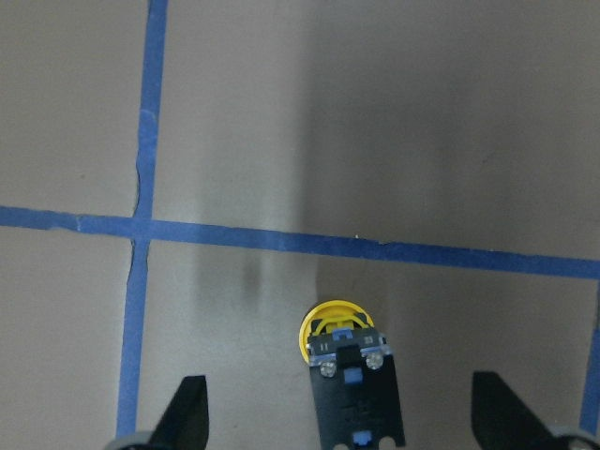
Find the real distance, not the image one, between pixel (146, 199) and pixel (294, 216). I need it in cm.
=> 7.4 cm.
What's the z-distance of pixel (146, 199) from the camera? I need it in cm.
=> 21.5 cm.
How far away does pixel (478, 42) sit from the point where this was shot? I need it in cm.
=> 21.5 cm.
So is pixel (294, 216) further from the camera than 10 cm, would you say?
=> Yes.
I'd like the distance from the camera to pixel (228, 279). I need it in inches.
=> 8.6 in.
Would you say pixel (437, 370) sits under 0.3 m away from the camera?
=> Yes.
